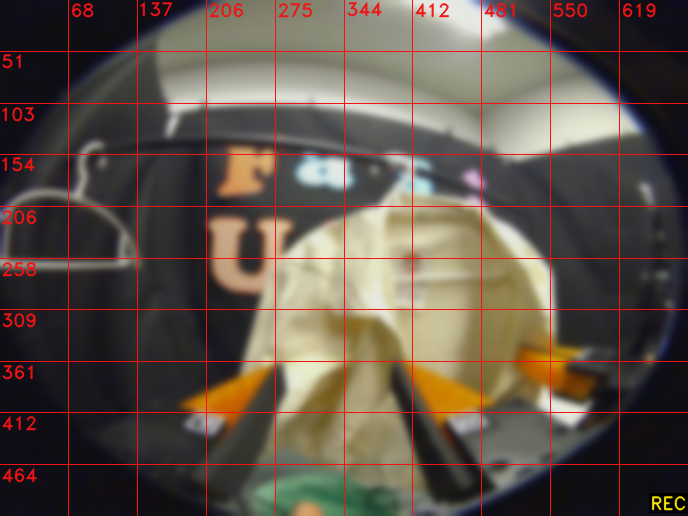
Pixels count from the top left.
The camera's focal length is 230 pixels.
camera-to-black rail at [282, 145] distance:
0.234 m
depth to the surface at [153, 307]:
0.598 m
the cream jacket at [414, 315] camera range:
0.261 m
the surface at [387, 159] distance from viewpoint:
0.283 m
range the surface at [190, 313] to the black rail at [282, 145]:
0.860 m
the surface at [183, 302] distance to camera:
0.737 m
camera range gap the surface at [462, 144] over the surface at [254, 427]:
0.934 m
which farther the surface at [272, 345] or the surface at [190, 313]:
the surface at [190, 313]
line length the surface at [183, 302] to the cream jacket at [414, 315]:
0.876 m
